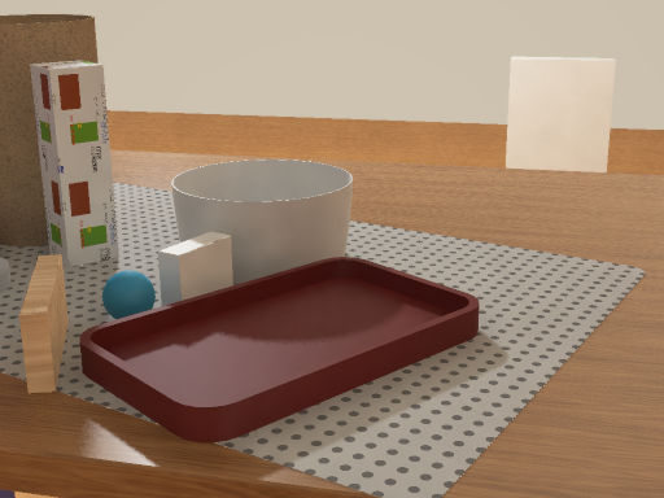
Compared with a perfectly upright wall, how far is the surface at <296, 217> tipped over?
approx. 4°
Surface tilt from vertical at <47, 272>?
approx. 90°
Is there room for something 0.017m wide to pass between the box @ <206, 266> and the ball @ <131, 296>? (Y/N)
N
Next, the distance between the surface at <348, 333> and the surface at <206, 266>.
approx. 0.143m
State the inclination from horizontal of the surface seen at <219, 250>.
approx. 90°
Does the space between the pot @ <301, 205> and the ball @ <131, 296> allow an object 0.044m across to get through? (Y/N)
Y
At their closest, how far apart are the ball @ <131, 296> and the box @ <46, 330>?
approx. 0.027m
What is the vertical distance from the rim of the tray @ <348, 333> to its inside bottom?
approx. 0.016m
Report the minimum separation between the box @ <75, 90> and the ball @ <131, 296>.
approx. 0.132m
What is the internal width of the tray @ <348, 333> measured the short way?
approx. 0.147m
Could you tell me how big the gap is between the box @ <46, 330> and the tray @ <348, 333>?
approx. 0.015m
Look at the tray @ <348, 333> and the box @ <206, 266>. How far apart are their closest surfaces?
approx. 0.026m
